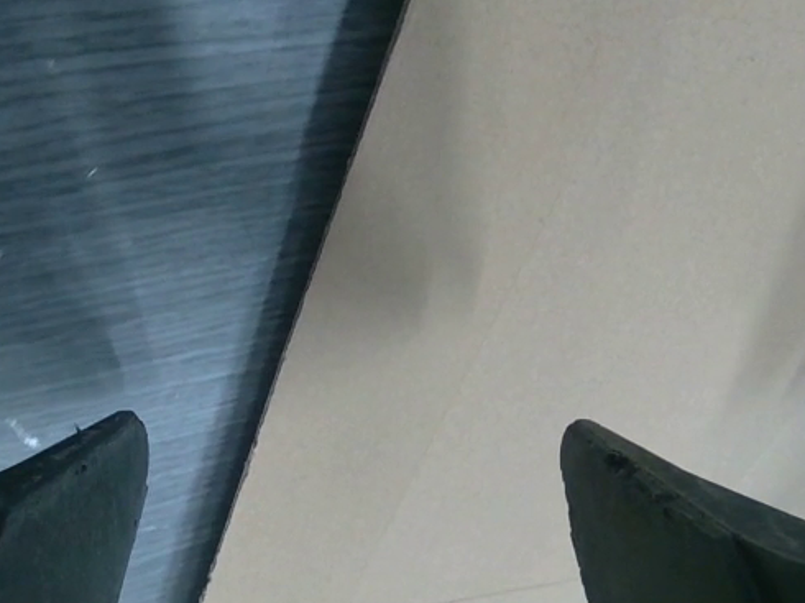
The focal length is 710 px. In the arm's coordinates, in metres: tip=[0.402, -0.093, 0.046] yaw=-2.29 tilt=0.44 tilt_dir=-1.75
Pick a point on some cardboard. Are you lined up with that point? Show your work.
Cardboard: at (689, 232)
Going straight down, the gripper lands at: (308, 349)
Offset right in the picture ≈ 0.110 m
Offset up in the picture ≈ 0.009 m
Picture right, in the arm's axes = (cos(yaw), sin(yaw)) = (cos(-2.29), sin(-2.29)) = (-0.659, -0.752)
Picture up, in the arm's axes = (-sin(yaw), cos(yaw)) = (0.752, -0.659)
Move = offset right * picture right + offset up * picture up = 0.110 * (-0.659, -0.752) + 0.009 * (0.752, -0.659) = (-0.066, -0.089) m
Target = tip + move = (0.402, -0.093) + (-0.066, -0.089) = (0.336, -0.182) m
Distance to move = sqrt((-0.066)^2 + (-0.089)^2) = 0.111 m
Lined up (within 0.02 m)? 0.111 >= 0.02, so no
